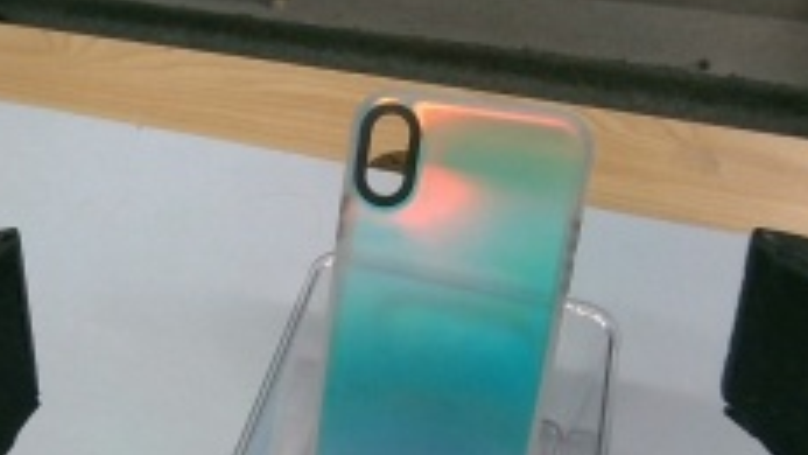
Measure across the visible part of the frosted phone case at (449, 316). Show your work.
True size ≈ 7.0 cm
Edge pixels: (334, 298), (555, 333)
Size in the image = √((555 - 334)² + (333 - 298)²) = 224 px
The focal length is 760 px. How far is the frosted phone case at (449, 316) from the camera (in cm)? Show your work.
Distance = focal length · true size / size in the image = 760 · 7.0 / 224 = 23.8 cm
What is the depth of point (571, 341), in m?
0.250
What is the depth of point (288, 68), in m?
0.483
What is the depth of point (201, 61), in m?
0.497
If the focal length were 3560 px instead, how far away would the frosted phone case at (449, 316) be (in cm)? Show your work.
Distance = focal length · true size / size in the image = 3560 · 7.0 / 224 = 111.2 cm
